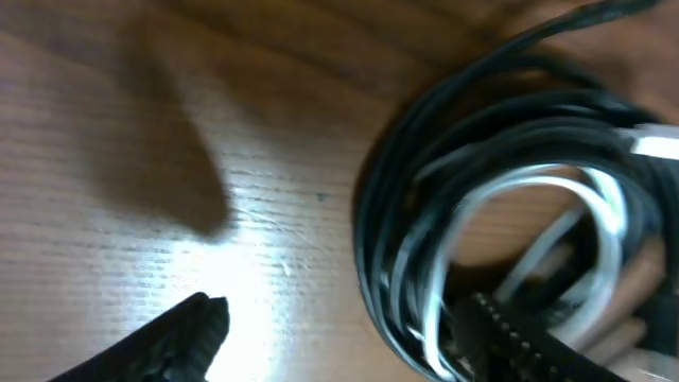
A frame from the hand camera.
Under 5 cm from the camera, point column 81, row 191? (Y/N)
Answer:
N
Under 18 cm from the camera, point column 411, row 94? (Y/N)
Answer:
Y
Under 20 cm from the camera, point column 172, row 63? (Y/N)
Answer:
Y
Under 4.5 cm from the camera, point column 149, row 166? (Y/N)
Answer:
N
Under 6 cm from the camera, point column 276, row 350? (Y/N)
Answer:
N
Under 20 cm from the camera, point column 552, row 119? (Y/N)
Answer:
Y
